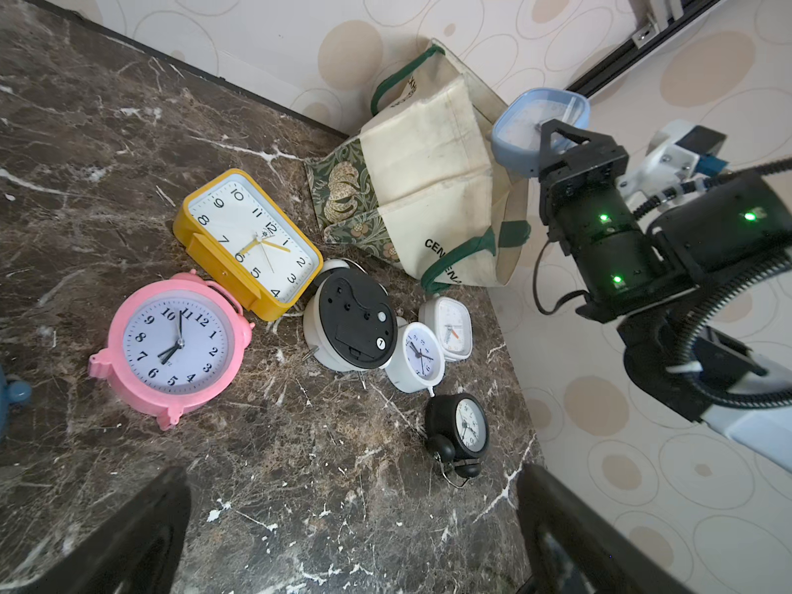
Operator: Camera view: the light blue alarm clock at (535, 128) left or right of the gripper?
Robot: right
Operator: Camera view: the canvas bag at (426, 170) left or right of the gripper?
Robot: right
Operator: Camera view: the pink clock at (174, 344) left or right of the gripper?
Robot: left
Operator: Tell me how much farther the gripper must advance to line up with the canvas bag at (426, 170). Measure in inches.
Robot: 15
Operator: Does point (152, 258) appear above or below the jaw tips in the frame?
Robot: Above
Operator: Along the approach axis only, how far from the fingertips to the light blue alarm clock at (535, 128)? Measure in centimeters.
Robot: 36
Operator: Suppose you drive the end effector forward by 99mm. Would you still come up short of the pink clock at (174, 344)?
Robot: Yes
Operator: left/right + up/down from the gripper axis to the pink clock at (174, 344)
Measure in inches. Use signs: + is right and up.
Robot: -6, -3
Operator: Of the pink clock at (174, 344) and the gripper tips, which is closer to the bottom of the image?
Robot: The gripper tips
